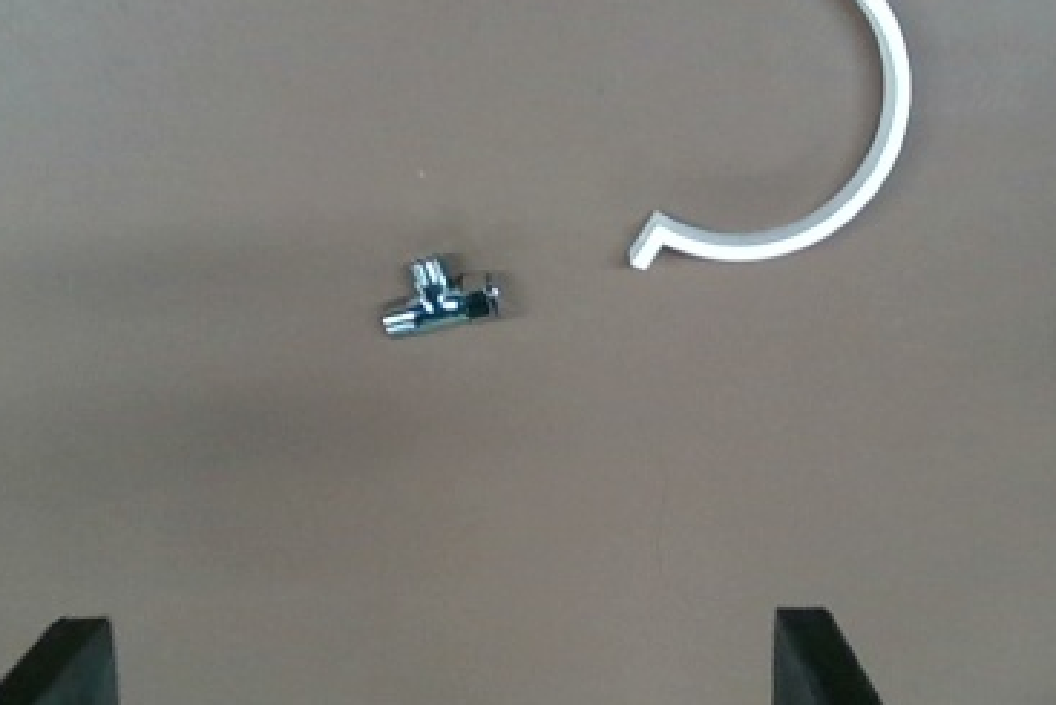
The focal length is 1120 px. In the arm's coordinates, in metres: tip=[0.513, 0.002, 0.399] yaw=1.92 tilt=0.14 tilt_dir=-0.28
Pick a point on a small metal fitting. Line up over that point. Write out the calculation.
Small metal fitting: pixel (435, 294)
Spot straight below the gripper: (569, 174)
Gap right in the image ≈ -0.067 m
Gap up in the image ≈ -0.060 m
Image right, in the arm's axes = (cos(yaw), sin(yaw)) = (cos(1.92), sin(1.92)) = (-0.342, 0.940)
Image up, in the arm's axes = (-sin(yaw), cos(yaw)) = (-0.940, -0.342)
Move = gap right · image right + gap up · image up = -0.067 · (-0.342, 0.940) + (-0.060) · (-0.940, -0.342) = (0.079, -0.042) m
Goal = tip + move = (0.513, 0.002) + (0.079, -0.042) = (0.592, -0.040) m
Distance to move = √(0.079² + (-0.042)²) = 0.089 m
Lined up before the move (within 0.02 m)? 0.089 ≥ 0.02, so no
